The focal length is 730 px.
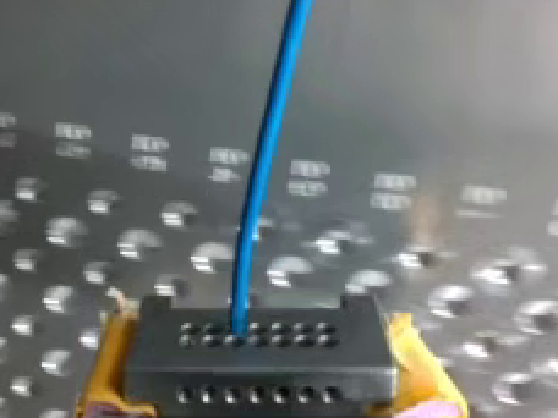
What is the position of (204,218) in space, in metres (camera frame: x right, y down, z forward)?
(-0.019, 0.002, 0.183)

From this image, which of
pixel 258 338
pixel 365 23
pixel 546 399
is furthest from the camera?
pixel 546 399

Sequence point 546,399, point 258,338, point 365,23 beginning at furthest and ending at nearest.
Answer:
point 546,399
point 365,23
point 258,338

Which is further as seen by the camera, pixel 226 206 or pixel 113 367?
pixel 226 206

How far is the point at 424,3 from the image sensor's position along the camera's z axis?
160mm

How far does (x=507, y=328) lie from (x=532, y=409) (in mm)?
23

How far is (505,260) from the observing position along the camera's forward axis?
0.571ft

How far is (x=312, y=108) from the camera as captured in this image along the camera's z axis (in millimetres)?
170

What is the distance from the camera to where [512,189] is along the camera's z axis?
0.554 ft

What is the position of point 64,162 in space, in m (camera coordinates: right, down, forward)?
(-0.054, -0.012, 0.184)

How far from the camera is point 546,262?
0.173 m

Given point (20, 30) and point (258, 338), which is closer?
point (258, 338)

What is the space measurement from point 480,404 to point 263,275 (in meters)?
0.064

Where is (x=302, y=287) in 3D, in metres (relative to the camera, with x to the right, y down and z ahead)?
(0.006, 0.020, 0.184)

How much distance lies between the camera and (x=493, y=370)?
0.601 ft

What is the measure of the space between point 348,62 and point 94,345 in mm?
103

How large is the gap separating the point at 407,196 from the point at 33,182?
94 mm

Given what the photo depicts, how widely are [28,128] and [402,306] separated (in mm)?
103

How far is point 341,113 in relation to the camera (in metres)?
0.170

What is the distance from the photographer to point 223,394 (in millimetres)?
108

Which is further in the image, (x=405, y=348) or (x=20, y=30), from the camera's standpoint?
(x=20, y=30)

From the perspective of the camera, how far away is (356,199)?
0.575 feet
